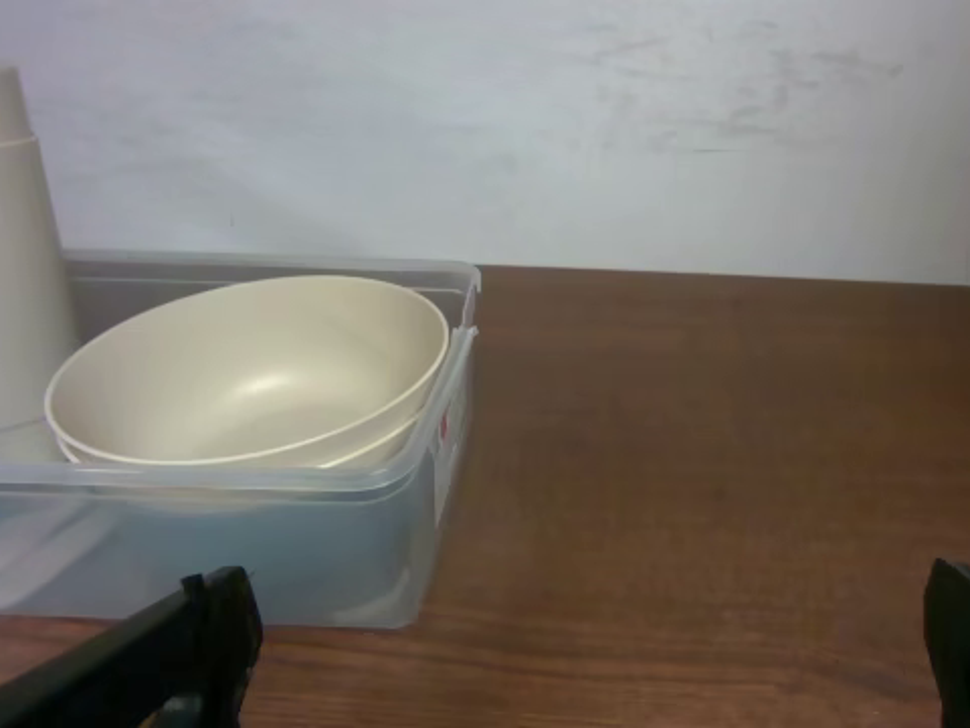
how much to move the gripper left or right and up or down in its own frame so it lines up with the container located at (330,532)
0.089 metres left, then 0.084 metres down

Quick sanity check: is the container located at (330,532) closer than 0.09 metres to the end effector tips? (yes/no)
no

